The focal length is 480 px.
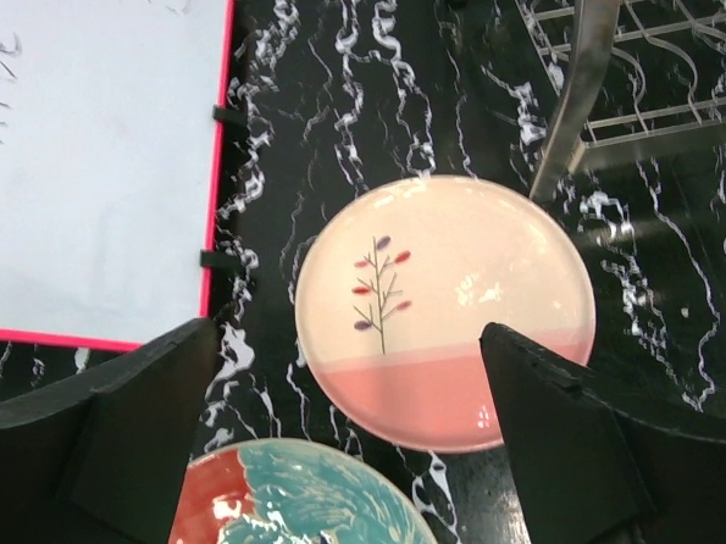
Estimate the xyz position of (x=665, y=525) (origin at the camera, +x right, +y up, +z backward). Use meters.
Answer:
(0.042, -0.035, -0.066)

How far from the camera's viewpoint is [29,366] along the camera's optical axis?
36.8 centimetres

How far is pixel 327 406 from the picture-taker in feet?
1.088

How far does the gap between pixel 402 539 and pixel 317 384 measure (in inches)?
4.50

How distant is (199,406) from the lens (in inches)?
5.39

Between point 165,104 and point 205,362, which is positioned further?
point 165,104

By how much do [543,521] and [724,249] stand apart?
1.109 feet

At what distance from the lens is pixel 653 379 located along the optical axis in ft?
1.037

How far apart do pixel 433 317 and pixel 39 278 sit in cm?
26.1

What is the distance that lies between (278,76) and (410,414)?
349mm

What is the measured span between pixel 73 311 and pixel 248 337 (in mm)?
118

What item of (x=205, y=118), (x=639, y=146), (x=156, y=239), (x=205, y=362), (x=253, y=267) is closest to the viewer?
(x=205, y=362)

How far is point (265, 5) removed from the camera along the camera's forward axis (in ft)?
1.712

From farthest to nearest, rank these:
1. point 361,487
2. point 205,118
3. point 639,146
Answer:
point 205,118 > point 639,146 > point 361,487

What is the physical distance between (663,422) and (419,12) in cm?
50.6

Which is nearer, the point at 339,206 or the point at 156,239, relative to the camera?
the point at 156,239

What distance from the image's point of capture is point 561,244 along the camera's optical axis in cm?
35.0

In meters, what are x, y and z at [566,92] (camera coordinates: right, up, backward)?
(0.117, 0.104, -0.275)

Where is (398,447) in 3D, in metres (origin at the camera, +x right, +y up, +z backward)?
(0.023, -0.117, -0.315)

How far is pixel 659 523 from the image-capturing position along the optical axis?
6.7 cm

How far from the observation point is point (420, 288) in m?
0.354

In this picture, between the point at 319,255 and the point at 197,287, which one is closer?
the point at 197,287

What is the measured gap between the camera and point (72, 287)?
30.2 cm
